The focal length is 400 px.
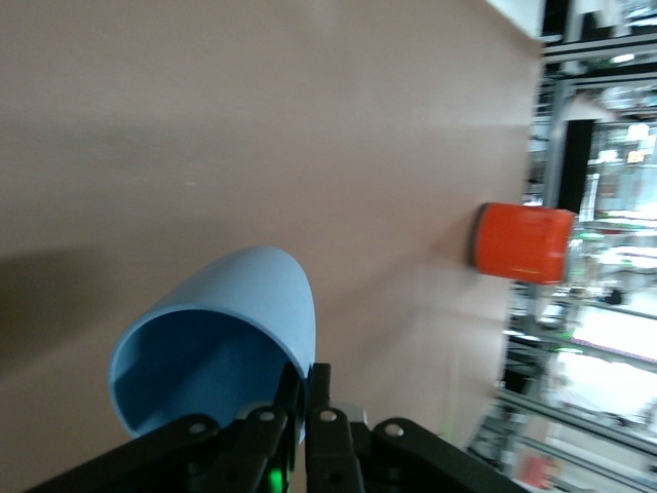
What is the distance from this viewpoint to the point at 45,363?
268 mm

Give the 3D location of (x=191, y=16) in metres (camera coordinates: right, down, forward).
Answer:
(-0.110, -0.184, 0.310)

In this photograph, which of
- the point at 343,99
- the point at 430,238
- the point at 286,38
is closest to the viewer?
the point at 286,38

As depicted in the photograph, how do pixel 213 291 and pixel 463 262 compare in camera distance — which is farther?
pixel 463 262

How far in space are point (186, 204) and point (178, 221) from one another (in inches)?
0.61

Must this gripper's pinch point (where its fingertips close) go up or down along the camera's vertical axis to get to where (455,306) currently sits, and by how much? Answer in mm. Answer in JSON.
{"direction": "down", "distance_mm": 66}

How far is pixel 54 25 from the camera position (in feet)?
0.799

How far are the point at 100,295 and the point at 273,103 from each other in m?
0.234

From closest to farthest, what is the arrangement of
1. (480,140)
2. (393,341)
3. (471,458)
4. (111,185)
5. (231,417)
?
(471,458)
(231,417)
(111,185)
(393,341)
(480,140)

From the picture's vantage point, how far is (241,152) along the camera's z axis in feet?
1.215

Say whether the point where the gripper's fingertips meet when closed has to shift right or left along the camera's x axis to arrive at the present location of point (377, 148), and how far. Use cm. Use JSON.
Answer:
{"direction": "right", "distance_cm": 7.4}

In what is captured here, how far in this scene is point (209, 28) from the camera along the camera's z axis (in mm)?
325

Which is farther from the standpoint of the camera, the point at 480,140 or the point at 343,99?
the point at 480,140

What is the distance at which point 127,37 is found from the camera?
10.89 inches

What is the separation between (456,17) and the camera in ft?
2.250

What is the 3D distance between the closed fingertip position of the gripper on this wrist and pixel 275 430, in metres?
0.055

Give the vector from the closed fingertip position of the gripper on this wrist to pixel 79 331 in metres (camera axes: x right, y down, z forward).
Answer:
(-0.170, -0.005, 0.118)

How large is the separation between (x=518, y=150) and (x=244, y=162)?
1.014 meters

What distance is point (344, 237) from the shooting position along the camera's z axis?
0.524 metres

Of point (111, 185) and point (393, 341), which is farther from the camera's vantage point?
point (393, 341)

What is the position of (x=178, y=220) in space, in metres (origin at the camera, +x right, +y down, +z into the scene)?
(-0.128, -0.025, 0.330)

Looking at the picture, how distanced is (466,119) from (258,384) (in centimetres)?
75.2

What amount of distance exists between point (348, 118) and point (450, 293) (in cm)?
52.5

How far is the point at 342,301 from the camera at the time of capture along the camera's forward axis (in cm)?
54.3

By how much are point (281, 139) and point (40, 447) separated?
1.057 feet

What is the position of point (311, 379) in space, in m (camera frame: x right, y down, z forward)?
(-0.007, 0.047, 0.146)

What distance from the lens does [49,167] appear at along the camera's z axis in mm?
253
